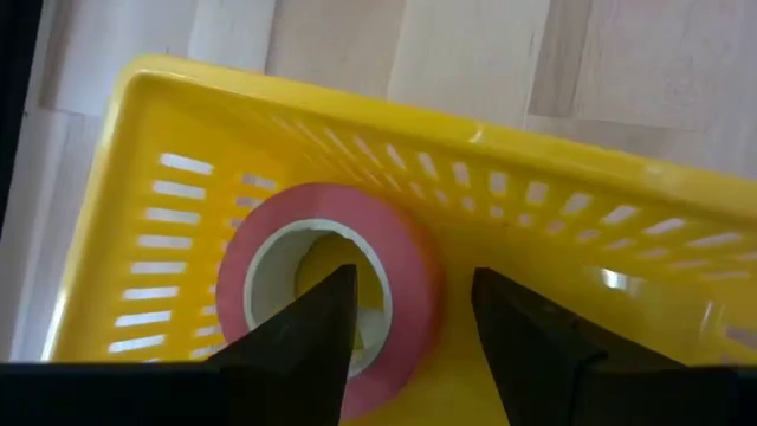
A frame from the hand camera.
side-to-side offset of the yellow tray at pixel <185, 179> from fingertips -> 5.8cm left
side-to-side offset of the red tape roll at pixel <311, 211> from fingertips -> 2.8cm left
